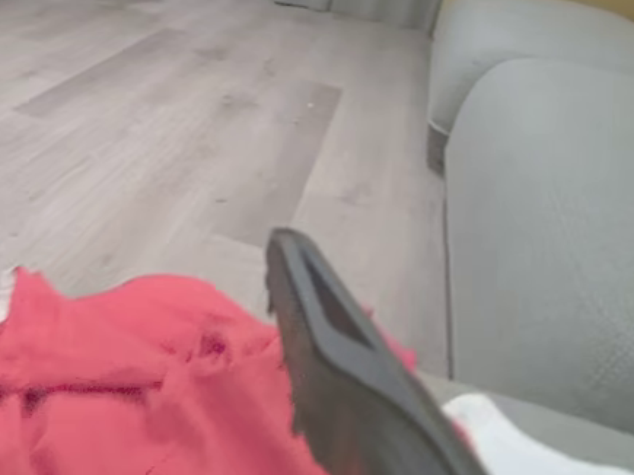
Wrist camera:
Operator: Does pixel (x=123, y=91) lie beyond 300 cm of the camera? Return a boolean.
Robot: false
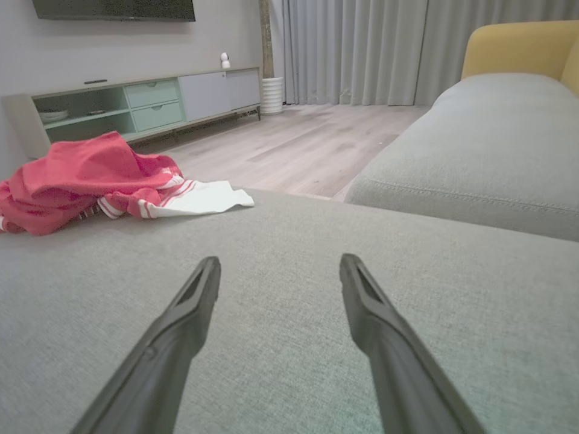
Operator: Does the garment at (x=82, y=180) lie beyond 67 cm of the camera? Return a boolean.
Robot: false
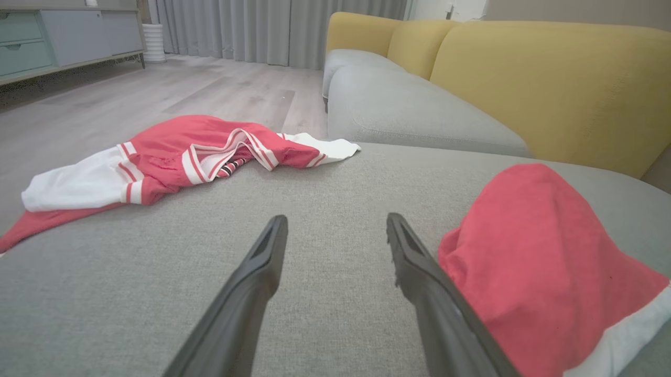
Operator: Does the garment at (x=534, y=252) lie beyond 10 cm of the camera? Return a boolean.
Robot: true
